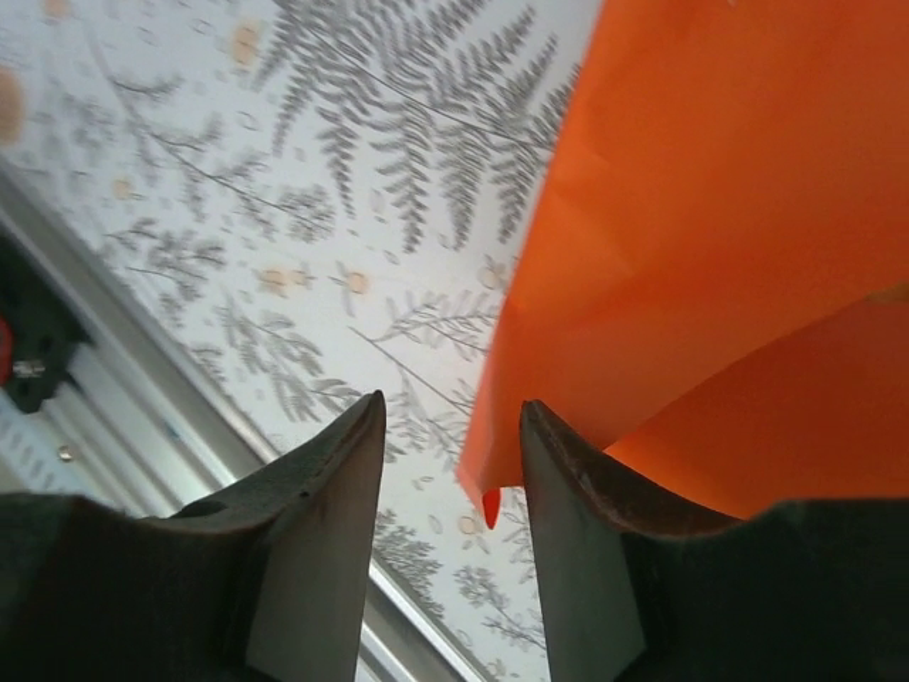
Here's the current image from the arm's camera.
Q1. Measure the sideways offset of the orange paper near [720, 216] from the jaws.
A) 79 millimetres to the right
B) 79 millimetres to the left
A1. A

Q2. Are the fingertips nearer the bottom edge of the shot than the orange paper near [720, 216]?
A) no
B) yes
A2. B

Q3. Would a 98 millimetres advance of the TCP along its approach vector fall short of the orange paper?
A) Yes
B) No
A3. B

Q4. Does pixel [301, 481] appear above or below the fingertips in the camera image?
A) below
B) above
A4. A

